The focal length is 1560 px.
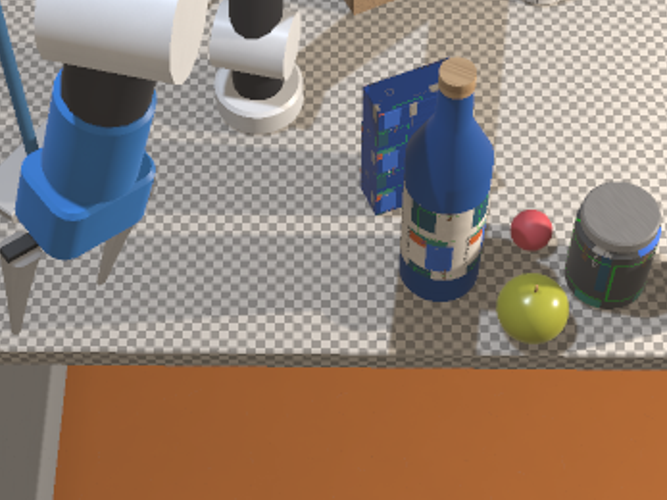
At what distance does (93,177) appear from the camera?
0.903m

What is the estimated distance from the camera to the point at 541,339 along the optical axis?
1.443 meters

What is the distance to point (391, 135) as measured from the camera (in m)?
1.443

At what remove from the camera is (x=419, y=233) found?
1411mm

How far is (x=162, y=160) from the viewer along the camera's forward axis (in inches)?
62.44

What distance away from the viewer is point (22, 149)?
62.04 inches

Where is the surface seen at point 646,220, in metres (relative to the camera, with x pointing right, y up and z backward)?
(0.276, 0.027, -1.412)

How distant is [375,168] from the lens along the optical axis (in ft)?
4.870

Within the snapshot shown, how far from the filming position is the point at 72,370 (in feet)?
7.936

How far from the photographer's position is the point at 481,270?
1.517 m
